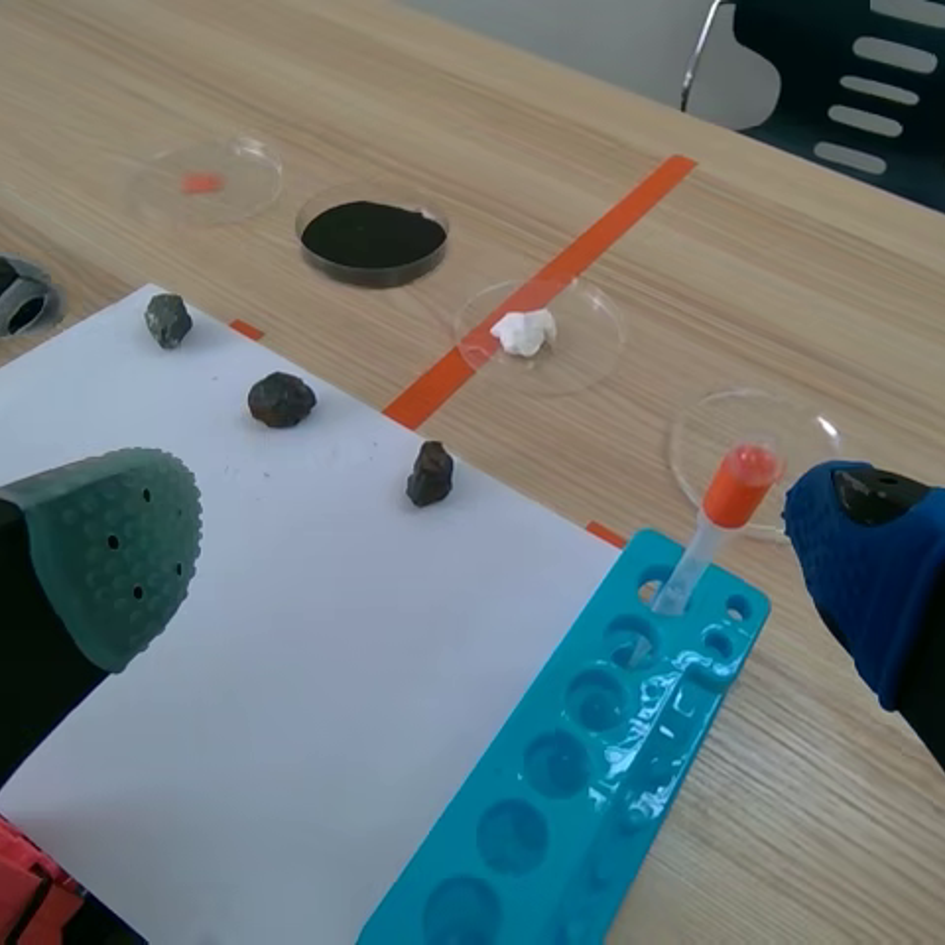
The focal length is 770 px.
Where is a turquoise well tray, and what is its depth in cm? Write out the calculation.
Pixel: (556, 758)
Edges: (501, 728), (656, 835)
Span in pixels = √((656 − 501)² + (835 − 728)²) = 188 px
Actual span ≈ 5.2 cm
Distance = focal length × actual span / span in pixels = 770 × 5.2 / 188 = 21.3 cm
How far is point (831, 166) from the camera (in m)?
1.186
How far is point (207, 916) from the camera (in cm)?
23.9
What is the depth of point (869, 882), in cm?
26.7
